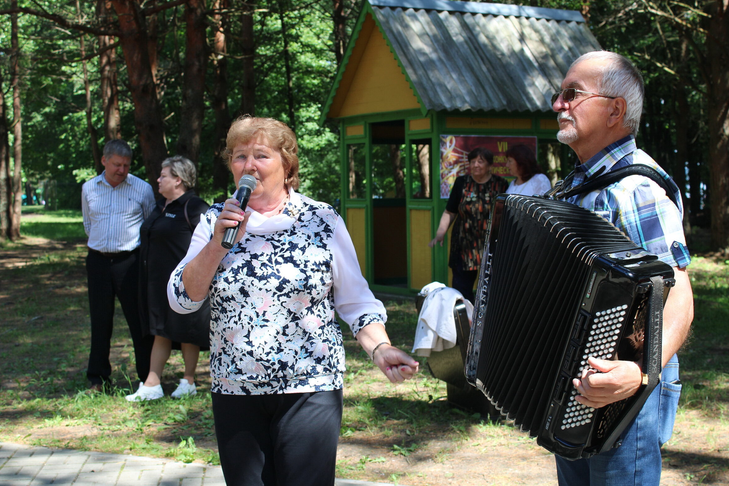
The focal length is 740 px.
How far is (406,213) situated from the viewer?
11.7 m

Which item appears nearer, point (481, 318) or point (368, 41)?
point (481, 318)

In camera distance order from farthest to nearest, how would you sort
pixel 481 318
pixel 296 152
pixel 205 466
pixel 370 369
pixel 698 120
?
pixel 698 120
pixel 370 369
pixel 205 466
pixel 296 152
pixel 481 318

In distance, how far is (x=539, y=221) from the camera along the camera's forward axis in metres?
2.15

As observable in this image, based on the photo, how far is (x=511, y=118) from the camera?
11.2 m

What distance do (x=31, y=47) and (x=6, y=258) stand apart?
13781 mm

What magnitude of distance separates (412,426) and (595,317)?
3.83m

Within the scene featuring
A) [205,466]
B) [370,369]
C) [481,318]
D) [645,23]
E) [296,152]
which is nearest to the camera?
[481,318]

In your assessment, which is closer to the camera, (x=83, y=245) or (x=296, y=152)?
(x=296, y=152)

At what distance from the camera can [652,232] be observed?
2.02 meters

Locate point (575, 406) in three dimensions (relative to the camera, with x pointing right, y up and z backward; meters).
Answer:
(0.55, -0.42, -1.91)

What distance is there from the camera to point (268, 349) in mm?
2607

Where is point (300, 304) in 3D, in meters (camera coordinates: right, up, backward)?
(-0.23, -0.22, -2.66)

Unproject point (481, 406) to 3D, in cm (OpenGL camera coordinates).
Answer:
(88, -124, -557)

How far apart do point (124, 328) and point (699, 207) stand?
93.9ft

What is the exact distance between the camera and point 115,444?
16.9ft

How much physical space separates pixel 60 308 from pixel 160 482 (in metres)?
7.64

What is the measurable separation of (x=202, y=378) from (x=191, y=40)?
284 inches

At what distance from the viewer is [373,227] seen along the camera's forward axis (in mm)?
12589

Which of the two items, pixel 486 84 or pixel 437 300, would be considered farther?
pixel 486 84

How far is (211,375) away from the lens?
107 inches

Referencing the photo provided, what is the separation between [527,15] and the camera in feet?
41.3

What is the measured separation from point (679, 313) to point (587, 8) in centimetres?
1673
